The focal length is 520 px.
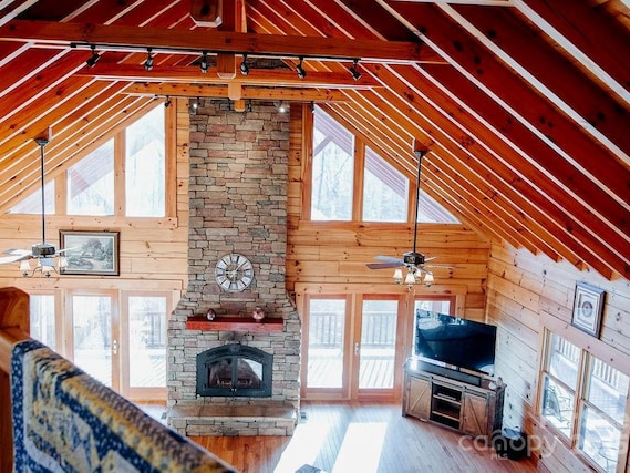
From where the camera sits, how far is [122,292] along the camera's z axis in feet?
26.9

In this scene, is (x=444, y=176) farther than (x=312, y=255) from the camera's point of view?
No

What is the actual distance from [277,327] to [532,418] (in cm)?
372

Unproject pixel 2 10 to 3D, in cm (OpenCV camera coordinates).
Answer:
(-179, -130, 293)

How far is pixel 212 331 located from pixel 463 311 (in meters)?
4.10

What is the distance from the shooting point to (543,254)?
6950mm

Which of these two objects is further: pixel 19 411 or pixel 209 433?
pixel 209 433

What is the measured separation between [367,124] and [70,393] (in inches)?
263

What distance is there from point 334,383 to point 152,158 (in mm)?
4712

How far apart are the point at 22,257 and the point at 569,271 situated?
6320 mm

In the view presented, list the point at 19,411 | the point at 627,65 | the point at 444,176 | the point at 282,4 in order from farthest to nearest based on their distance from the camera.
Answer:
the point at 444,176
the point at 282,4
the point at 627,65
the point at 19,411

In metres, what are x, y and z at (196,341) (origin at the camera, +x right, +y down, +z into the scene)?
(-1.79, 1.59, 7.80)

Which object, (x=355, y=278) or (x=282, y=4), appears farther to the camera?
(x=355, y=278)

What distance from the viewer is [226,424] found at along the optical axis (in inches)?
296

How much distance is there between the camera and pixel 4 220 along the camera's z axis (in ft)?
25.6

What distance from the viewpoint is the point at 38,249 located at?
17.3 ft

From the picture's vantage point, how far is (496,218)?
695cm

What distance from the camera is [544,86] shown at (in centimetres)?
281

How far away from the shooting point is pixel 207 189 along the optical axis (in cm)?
756

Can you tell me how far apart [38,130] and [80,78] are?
80 centimetres

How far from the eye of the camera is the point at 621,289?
549 cm

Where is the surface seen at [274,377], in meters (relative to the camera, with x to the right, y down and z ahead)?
(-0.63, 2.15, 7.92)

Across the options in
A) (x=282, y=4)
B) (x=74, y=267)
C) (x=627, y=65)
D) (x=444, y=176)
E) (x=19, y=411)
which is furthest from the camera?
(x=74, y=267)
